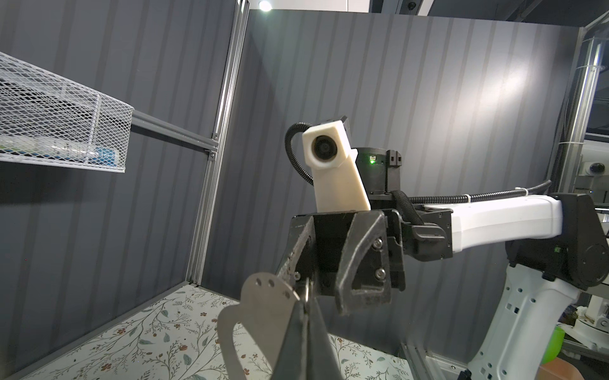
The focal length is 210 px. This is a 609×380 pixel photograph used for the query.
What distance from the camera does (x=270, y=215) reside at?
0.743m

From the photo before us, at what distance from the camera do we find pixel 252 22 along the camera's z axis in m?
0.763

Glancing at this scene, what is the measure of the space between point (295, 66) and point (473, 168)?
629mm

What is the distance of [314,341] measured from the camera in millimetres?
70

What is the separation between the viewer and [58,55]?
0.350 meters

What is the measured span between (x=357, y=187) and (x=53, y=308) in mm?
616

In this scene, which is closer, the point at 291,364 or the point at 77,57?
the point at 291,364

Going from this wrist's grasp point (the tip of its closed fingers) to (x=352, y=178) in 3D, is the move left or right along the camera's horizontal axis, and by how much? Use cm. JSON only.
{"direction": "right", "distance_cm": 4.3}

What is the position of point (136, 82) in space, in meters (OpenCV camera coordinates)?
(-0.376, -0.225, 0.478)

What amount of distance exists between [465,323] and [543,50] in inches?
29.68

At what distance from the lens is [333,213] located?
0.615 feet

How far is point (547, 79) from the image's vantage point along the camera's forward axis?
590 millimetres

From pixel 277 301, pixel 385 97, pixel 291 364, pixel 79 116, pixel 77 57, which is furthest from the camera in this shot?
pixel 385 97

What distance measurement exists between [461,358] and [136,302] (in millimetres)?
942

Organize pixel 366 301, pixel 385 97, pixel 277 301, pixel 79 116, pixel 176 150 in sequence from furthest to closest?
pixel 385 97 → pixel 176 150 → pixel 79 116 → pixel 366 301 → pixel 277 301

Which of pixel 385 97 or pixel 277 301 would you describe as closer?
pixel 277 301

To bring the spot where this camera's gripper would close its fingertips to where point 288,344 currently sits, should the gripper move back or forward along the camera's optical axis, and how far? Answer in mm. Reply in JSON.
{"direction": "back", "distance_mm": 25}

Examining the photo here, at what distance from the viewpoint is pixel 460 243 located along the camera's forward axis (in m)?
0.273

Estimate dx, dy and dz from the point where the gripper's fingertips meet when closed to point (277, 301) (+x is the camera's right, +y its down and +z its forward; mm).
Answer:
(-14, 6, 23)

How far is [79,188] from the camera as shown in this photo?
16.32 inches

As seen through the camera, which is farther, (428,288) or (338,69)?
(338,69)

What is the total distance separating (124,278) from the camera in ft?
1.770

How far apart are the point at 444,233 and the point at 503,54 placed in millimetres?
674

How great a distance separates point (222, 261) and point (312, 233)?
69.7 centimetres

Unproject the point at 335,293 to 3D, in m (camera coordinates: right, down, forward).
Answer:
(0.017, 0.052, 0.115)

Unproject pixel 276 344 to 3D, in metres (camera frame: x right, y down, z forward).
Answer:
(-0.015, 0.078, 0.115)

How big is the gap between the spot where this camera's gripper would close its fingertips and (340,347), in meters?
0.606
